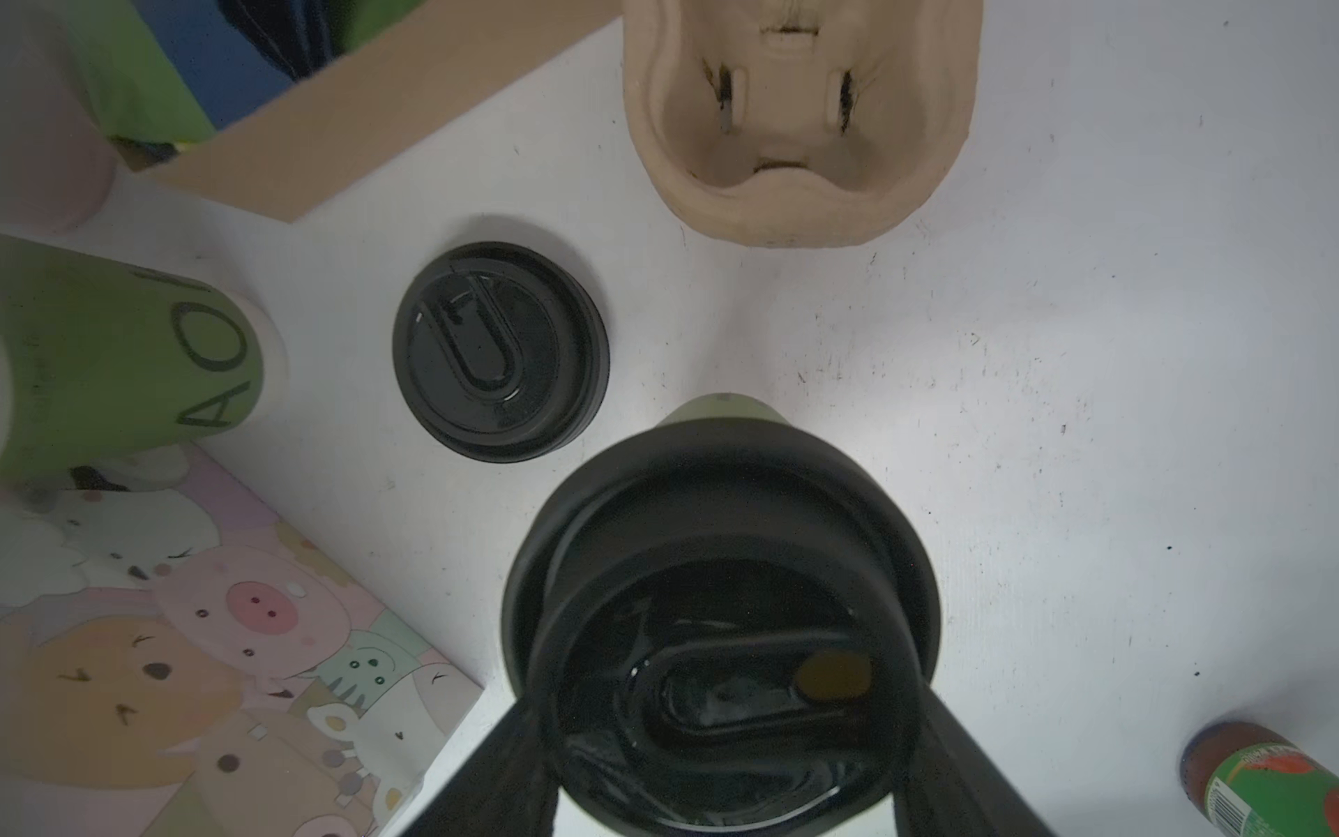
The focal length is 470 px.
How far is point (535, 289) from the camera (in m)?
0.192
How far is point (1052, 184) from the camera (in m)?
0.206
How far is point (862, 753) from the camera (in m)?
0.083
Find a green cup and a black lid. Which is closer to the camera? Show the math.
Green cup: at (141, 361), depth: about 16.8 cm
Black lid: at (499, 326), depth: about 19.0 cm
Comparison: 16.8 < 19.0
Closer to the camera: green cup
